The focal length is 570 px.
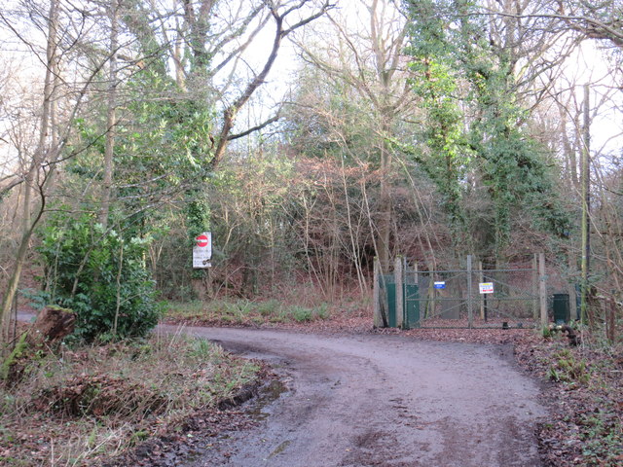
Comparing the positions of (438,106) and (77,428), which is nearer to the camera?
(77,428)

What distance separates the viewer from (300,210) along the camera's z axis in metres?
25.6

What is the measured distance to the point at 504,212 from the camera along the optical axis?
22062mm

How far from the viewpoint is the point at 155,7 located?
12672 mm

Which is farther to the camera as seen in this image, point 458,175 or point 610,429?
point 458,175

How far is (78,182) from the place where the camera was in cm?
1756

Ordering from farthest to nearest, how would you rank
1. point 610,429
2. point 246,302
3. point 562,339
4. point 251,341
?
point 246,302
point 251,341
point 562,339
point 610,429

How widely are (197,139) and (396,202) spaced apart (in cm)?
1113

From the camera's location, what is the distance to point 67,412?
6949mm

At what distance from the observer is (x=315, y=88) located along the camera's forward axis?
26266 mm

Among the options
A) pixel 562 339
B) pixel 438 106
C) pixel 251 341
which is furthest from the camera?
pixel 438 106

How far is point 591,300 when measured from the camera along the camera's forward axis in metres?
13.2

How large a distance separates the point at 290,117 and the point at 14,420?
19.4m

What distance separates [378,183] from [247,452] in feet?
68.6

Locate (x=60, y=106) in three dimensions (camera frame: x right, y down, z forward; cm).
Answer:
(-504, -255, 1142)

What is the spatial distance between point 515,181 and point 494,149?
1331mm

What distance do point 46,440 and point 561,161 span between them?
1808 centimetres

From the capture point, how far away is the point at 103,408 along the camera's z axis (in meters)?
6.88

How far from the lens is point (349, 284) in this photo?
27.3 metres

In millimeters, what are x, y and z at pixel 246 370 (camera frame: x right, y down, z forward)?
(-1187, 2508, 10414)

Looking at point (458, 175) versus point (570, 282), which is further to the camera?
point (458, 175)

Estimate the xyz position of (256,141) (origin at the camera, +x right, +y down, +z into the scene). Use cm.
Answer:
(-238, -399, 2461)

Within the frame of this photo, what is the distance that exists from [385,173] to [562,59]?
45.8 ft
